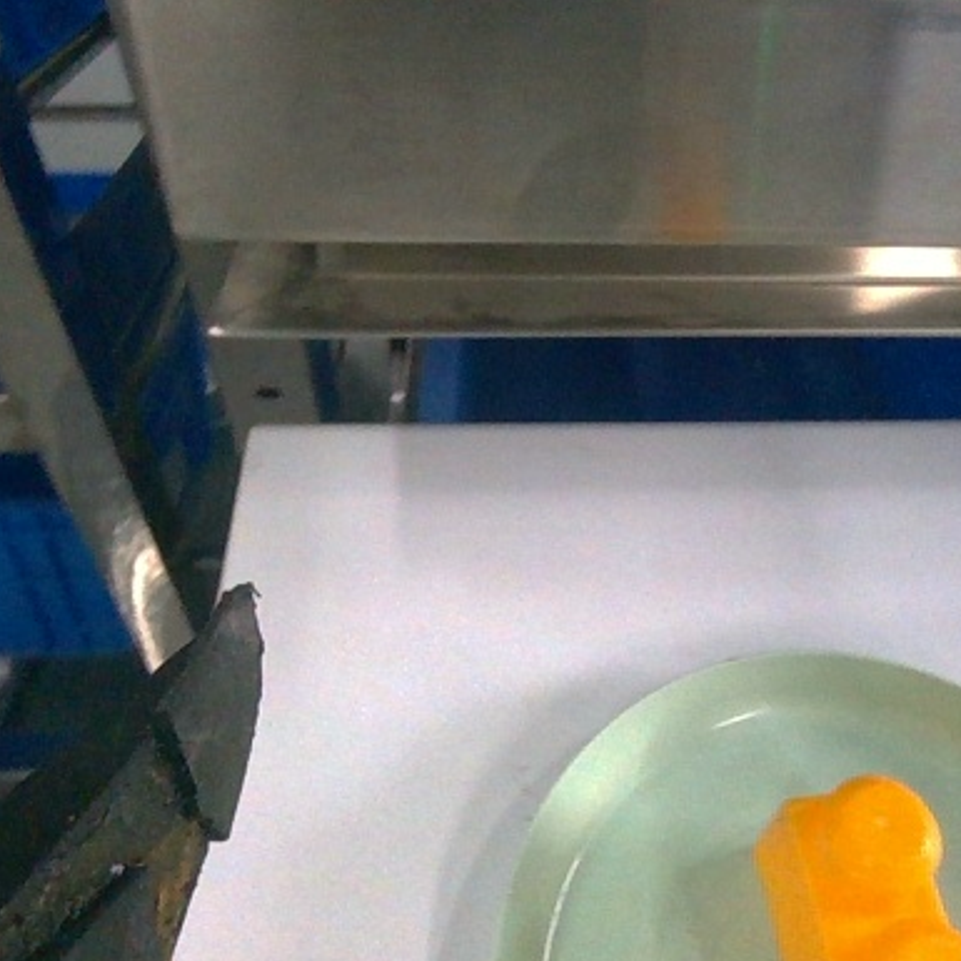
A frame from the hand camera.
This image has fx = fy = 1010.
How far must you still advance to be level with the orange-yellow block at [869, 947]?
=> Looks like 5.2 centimeters.
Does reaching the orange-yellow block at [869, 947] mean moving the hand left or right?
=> Right, as far as I can tell.
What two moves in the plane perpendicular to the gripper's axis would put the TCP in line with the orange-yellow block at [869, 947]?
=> Shift 5.3 centimeters to the right and 12.8 centimeters down.
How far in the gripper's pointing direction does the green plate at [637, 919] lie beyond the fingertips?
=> Close to 8.4 centimeters.
